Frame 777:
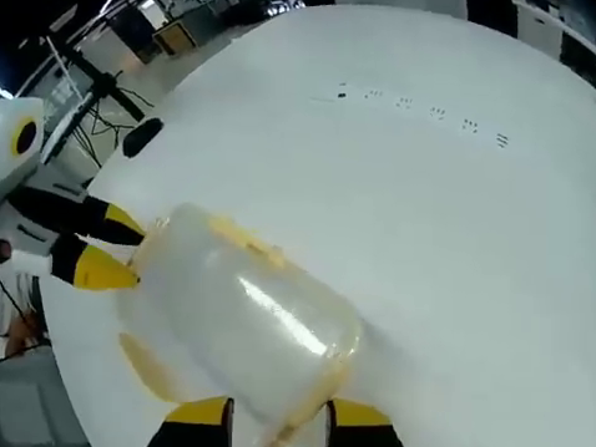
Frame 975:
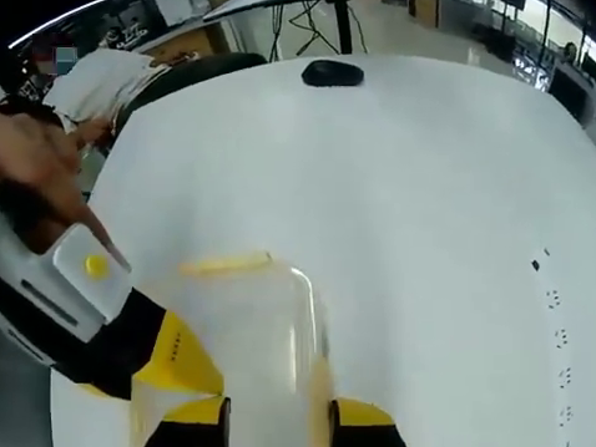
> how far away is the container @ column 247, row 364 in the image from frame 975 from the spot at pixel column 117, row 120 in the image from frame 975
about 0.91m
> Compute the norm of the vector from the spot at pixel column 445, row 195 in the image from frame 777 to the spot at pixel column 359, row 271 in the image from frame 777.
about 0.11m
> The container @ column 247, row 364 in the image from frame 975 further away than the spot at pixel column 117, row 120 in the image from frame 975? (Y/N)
N
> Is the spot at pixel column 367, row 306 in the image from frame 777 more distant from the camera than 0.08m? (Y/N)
Y
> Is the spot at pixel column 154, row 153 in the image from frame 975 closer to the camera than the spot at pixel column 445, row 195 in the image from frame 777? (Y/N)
N
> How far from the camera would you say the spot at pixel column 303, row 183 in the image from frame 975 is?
about 0.28m
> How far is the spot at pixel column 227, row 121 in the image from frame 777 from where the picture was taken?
about 0.38m
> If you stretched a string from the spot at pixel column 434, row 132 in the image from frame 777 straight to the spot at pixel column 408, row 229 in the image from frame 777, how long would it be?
about 0.13m
